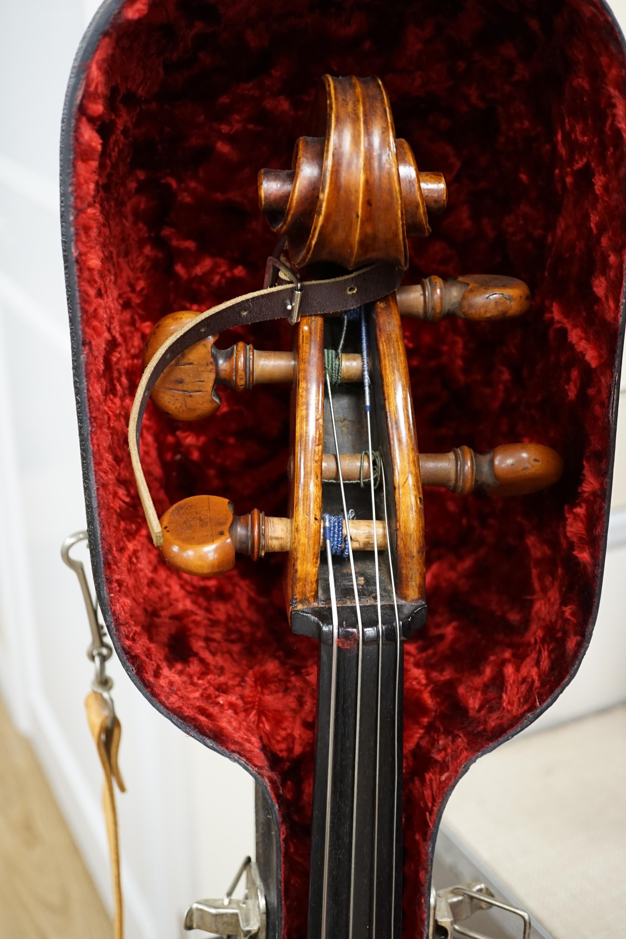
In this image, is the chrome hardware near column 95, row 625 over 330 mm away from the camera?
yes

In this image, is the wooden tuning peg near column 468, row 469 over 1000 mm away from the camera?
no

In this image, is the strap buckle near column 284, row 275 over 1000 mm away from the camera?
no

In this image, is the brown leather strap near column 247, row 315 over 200 mm away from the camera?
yes

In this image, is pixel column 235, row 223 over 1000 mm away from the camera?
no

